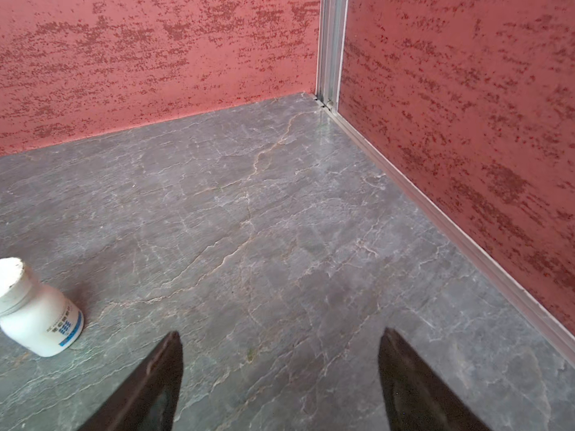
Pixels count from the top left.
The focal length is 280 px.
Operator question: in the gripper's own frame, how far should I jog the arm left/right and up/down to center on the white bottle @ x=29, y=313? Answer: left: 15.8 centimeters, down: 5.9 centimeters
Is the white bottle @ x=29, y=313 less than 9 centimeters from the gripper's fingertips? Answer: no
